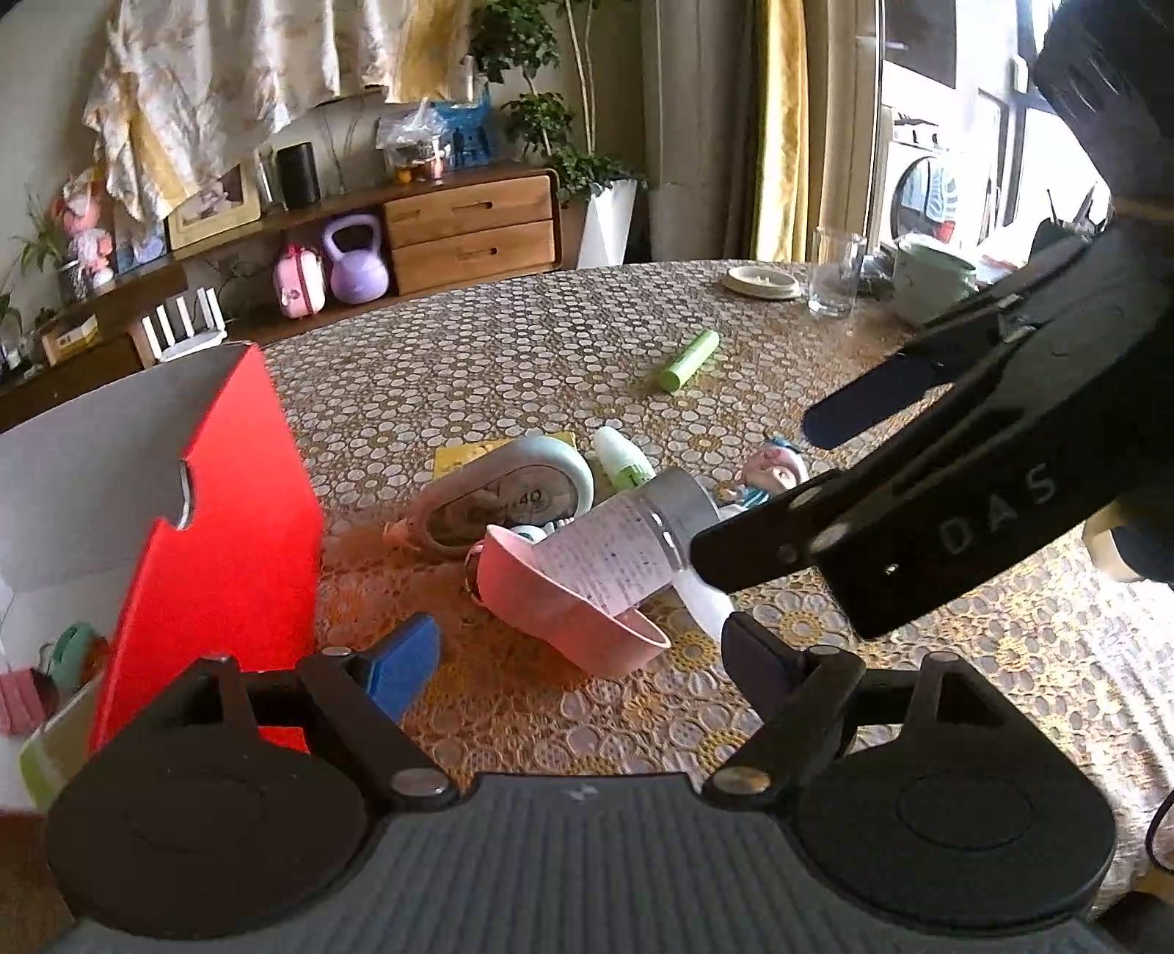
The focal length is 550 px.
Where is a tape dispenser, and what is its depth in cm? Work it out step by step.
Location: (514, 500)
Opposite edges: (404, 528), (586, 462)
Apparent size = sqrt((586 - 404)^2 + (528 - 462)^2) = 194 px
Physical size ≈ 8.7 cm
Distance from the camera = focal length * physical size / apparent size = 550 * 8.7 / 194 = 24.7 cm
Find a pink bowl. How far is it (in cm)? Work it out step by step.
Location: (580, 610)
Opposite edges: (480, 558), (647, 664)
Apparent size = sqrt((647 - 480)^2 + (664 - 558)^2) = 198 px
Physical size ≈ 6.7 cm
Distance from the camera = focal length * physical size / apparent size = 550 * 6.7 / 198 = 18.6 cm
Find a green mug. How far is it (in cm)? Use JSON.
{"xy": [932, 276], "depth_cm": 40.9}
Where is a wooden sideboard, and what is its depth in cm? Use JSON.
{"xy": [470, 228], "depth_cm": 146.1}
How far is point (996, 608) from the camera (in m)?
0.205
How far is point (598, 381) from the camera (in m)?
0.378
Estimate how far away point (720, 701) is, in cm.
18.9
